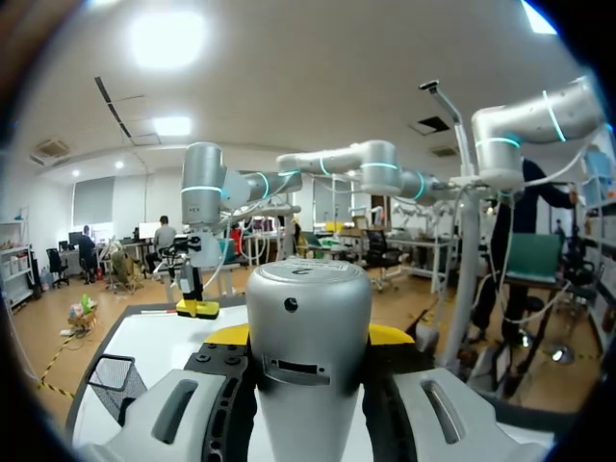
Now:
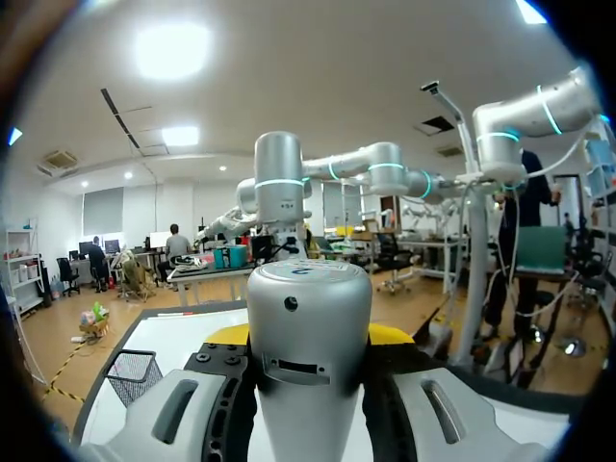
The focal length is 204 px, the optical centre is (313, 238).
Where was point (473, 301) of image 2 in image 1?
[461, 304]
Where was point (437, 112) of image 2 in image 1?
[433, 112]
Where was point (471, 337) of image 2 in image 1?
[458, 340]
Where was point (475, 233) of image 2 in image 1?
[467, 236]
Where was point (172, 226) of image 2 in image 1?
[162, 218]
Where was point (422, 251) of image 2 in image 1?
[410, 250]
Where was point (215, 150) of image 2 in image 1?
[206, 141]
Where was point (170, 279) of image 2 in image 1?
[157, 272]
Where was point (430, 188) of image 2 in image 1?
[423, 189]
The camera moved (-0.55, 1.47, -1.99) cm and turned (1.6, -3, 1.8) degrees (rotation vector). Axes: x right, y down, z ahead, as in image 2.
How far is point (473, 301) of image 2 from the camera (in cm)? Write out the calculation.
Match in image 1: (461, 304)
Lens distortion: too large to triangulate
Depth ≈ 72.3 cm
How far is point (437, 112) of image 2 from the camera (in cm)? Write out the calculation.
Match in image 1: (433, 112)
Lens distortion: too large to triangulate
Depth ≈ 208.9 cm
